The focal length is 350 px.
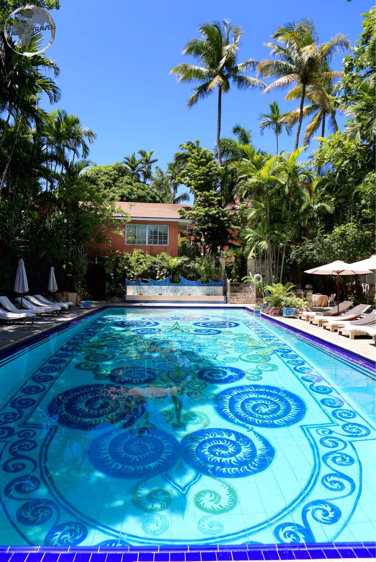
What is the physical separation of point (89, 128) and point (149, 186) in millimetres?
17870

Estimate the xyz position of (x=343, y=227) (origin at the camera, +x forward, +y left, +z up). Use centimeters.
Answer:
(1503, -662, 228)

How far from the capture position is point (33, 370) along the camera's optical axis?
6.81 meters

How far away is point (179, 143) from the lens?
27.6 meters

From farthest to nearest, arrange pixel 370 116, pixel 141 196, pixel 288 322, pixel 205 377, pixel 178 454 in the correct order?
pixel 141 196, pixel 288 322, pixel 370 116, pixel 205 377, pixel 178 454

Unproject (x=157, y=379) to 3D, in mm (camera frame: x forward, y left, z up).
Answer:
(6387, 558, -1784)

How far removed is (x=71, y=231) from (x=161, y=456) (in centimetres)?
1652

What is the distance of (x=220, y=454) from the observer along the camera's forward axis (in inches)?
151

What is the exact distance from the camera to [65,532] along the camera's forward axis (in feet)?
8.62

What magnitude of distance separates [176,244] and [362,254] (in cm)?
1251

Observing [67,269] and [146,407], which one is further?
[67,269]

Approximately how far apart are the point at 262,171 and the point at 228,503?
1527cm

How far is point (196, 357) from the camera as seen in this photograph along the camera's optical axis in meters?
8.09

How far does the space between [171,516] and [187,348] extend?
6.14 metres

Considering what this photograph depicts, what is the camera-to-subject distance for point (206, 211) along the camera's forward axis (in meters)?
22.7

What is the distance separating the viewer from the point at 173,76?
87.0ft

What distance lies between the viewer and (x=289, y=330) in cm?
1165

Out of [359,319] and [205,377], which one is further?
[359,319]

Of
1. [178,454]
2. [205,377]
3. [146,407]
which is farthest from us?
[205,377]

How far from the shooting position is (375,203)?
10594mm

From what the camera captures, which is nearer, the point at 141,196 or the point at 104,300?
the point at 104,300

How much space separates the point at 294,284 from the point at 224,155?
502 inches

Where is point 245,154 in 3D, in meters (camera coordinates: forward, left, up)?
(25.78, -4.20, 9.21)
